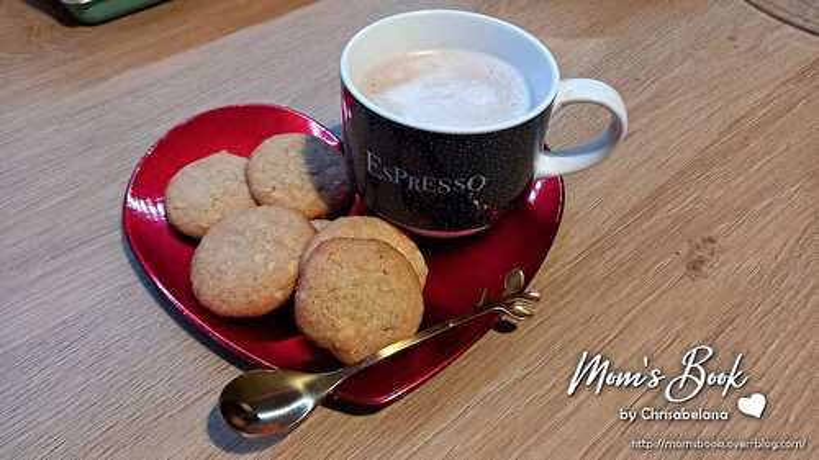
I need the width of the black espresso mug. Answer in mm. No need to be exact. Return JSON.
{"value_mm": 88}
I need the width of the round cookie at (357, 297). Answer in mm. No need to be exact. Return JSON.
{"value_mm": 47}
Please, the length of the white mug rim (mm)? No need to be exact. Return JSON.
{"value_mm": 81}
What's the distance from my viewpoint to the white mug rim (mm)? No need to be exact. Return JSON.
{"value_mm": 337}
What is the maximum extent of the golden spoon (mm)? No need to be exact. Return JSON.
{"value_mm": 117}
